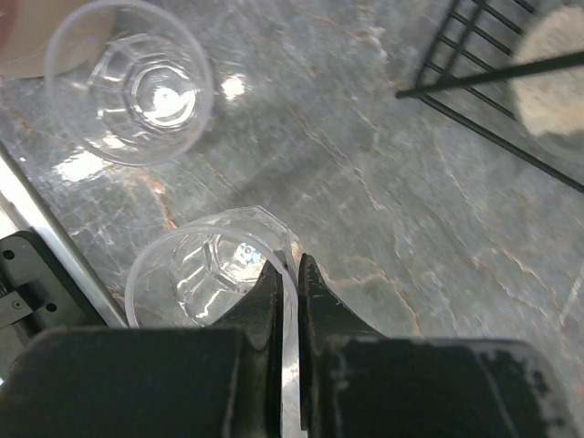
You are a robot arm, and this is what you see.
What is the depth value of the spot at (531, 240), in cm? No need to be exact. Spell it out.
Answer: Twenty-seven centimetres
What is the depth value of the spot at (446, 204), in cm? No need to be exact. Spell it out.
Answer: Twenty-five centimetres
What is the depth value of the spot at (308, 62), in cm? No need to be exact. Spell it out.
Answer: Twenty-two centimetres
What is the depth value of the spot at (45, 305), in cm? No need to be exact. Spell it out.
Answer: Twenty-two centimetres
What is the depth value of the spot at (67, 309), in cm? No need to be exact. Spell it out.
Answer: Twenty-three centimetres
